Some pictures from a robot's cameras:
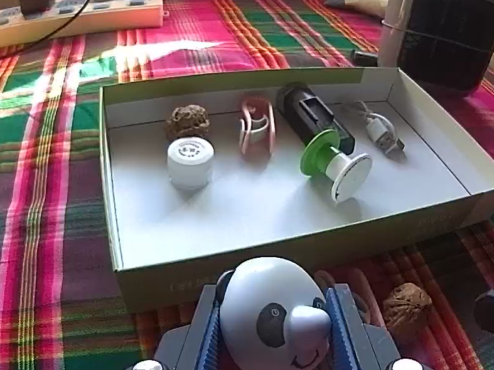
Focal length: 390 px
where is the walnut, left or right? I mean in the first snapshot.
right

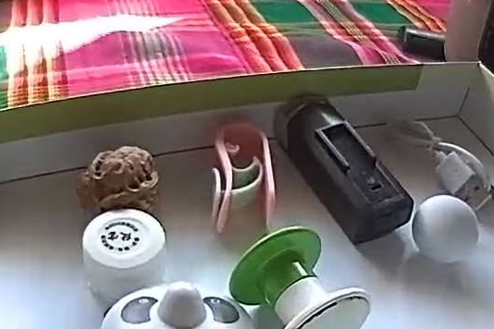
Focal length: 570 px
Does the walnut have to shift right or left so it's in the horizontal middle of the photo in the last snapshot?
right

